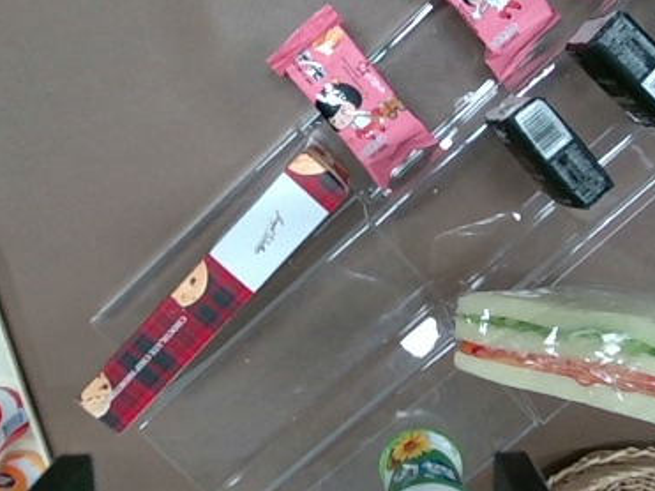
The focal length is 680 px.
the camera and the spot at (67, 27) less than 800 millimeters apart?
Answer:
Yes
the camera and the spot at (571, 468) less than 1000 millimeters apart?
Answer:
Yes
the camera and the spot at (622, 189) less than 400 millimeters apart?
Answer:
No
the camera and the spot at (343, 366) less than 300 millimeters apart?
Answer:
No
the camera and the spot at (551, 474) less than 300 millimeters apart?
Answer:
No
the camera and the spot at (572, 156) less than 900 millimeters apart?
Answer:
Yes
